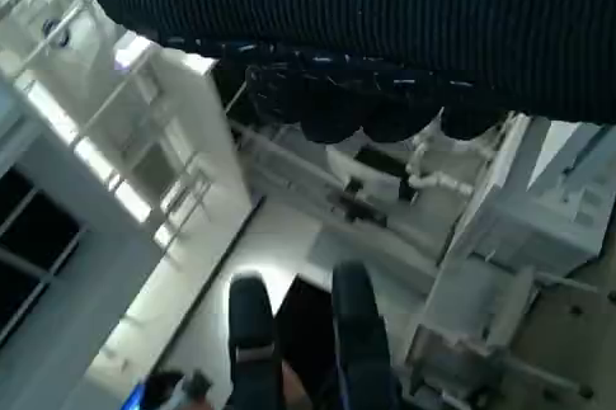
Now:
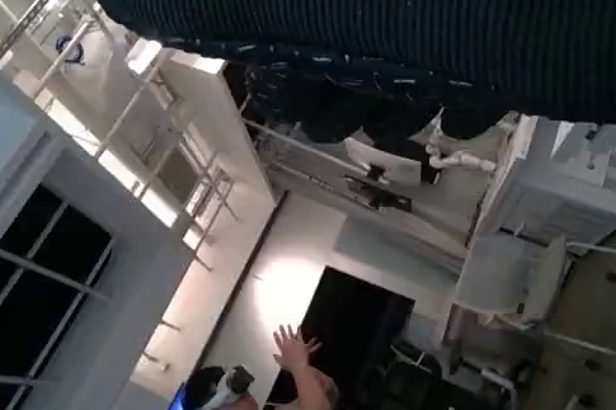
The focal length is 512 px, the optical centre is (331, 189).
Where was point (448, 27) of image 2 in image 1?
on the gripper
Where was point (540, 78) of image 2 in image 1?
on the gripper
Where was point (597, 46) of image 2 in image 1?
on the gripper
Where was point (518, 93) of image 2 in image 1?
on the gripper
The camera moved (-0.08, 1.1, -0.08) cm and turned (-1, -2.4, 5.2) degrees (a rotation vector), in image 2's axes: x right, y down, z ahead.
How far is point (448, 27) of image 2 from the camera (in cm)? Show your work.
Match in image 1: it moves with the camera, so can't triangulate
Depth by eye ≈ 7.3 cm
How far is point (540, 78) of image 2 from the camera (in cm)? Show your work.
Match in image 1: it moves with the camera, so can't triangulate
Depth by eye ≈ 7.1 cm
